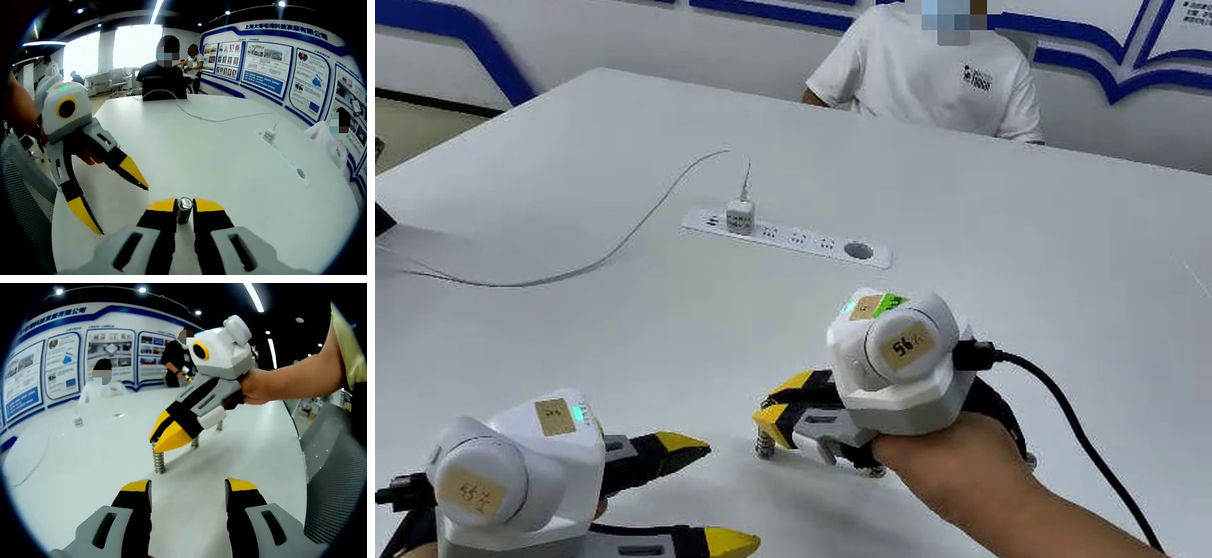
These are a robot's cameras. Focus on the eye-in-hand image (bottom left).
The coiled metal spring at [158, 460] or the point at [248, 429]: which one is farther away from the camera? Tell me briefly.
It would be the point at [248, 429].
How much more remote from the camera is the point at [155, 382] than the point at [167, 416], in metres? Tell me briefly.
That's about 2.287 meters.
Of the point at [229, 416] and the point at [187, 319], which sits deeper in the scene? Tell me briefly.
The point at [187, 319] is further.
